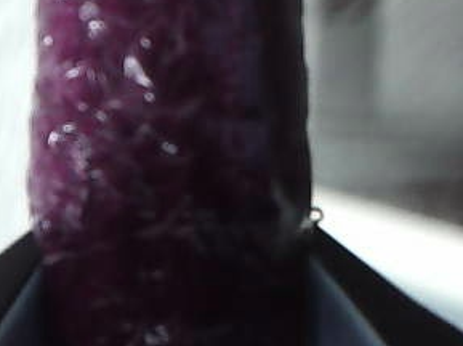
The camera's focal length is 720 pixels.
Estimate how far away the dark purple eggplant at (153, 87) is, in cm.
10.4
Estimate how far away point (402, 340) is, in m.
0.088
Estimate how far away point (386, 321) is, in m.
0.092
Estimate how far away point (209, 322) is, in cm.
9.8
